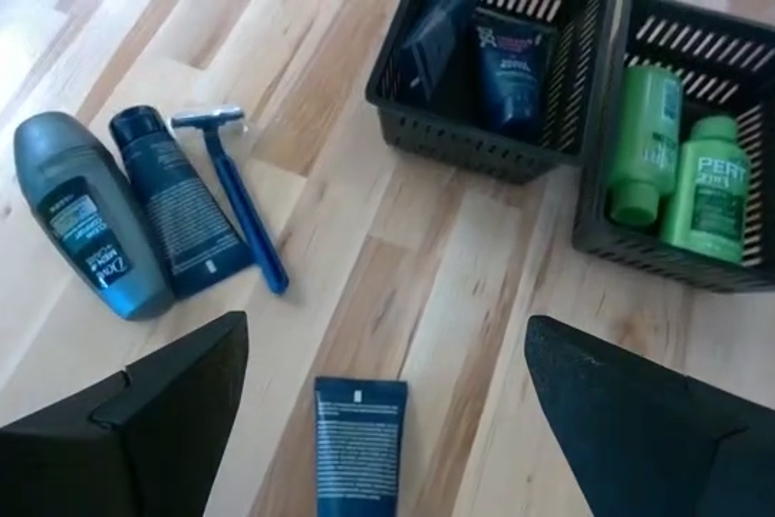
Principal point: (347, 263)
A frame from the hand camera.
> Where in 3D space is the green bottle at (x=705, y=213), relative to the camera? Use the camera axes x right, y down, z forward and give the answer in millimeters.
[191, -26, 245]
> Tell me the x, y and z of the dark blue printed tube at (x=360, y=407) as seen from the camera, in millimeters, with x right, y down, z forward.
[7, 69, 222]
